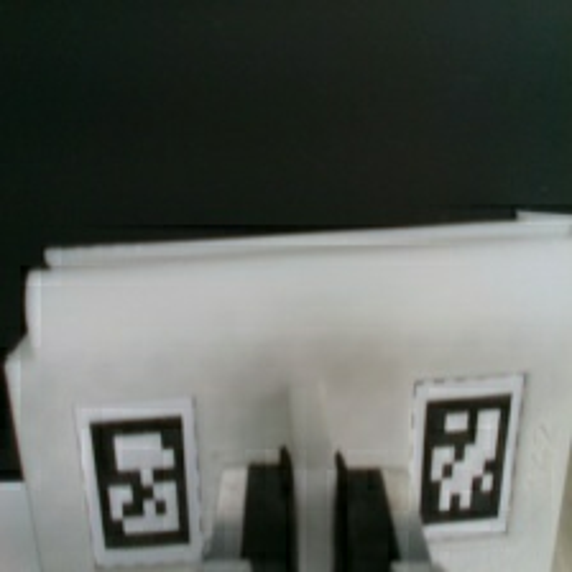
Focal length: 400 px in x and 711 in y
- camera-to-point at 60,241 distance: 15.8 cm
- the point at 552,67 distance from lens: 16.4 cm
- estimated 3D distance, the point at 85,215 to the point at 443,37: 14.5 cm
- depth of the point at 85,215: 15.8 cm
- sensor-to-point at 312,75 distance: 15.6 cm
- the point at 320,159 camera distance: 16.2 cm
